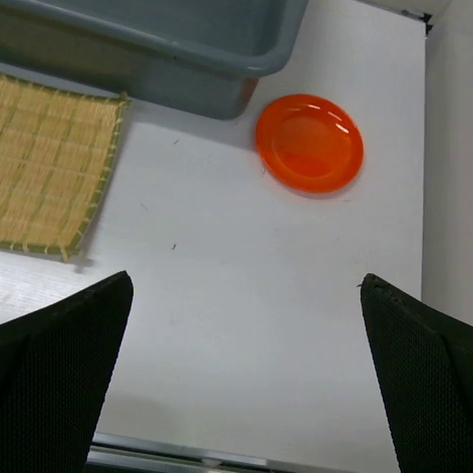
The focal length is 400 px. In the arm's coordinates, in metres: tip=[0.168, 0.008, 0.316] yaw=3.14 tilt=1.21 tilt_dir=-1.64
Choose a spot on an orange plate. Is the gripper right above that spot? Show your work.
Orange plate: at (308, 141)
Where the gripper would land: (206, 336)
Offset right in the picture: about 0.125 m
Offset up in the picture: about 0.258 m
Picture right, in the arm's axes = (cos(yaw), sin(yaw)) = (cos(3.14), sin(3.14)) = (-1.000, 0.002)
Picture up, in the arm's axes = (-sin(yaw), cos(yaw)) = (-0.002, -1.000)
Move = offset right * picture right + offset up * picture up = 0.125 * (-1.000, 0.002) + 0.258 * (-0.002, -1.000) = (-0.126, -0.258) m
Goal = tip + move = (0.168, 0.008) + (-0.126, -0.258) = (0.042, -0.250) m
Length of the move = sqrt((-0.126)^2 + (-0.258)^2) = 0.287 m
Lined up (within 0.02 m)? 0.287 >= 0.02, so no
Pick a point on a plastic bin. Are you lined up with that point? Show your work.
Plastic bin: at (193, 51)
Where the gripper would land: (206, 336)
Offset right in the picture: about -0.032 m
Offset up in the picture: about 0.257 m
Picture right, in the arm's axes = (cos(yaw), sin(yaw)) = (cos(3.14), sin(3.14)) = (-1.000, 0.002)
Picture up, in the arm's axes = (-sin(yaw), cos(yaw)) = (-0.002, -1.000)
Move = offset right * picture right + offset up * picture up = -0.032 * (-1.000, 0.002) + 0.257 * (-0.002, -1.000) = (0.031, -0.257) m
Goal = tip + move = (0.168, 0.008) + (0.031, -0.257) = (0.199, -0.249) m
Length of the move = sqrt(0.031^2 + (-0.257)^2) = 0.259 m
Lined up (within 0.02 m)? 0.259 >= 0.02, so no
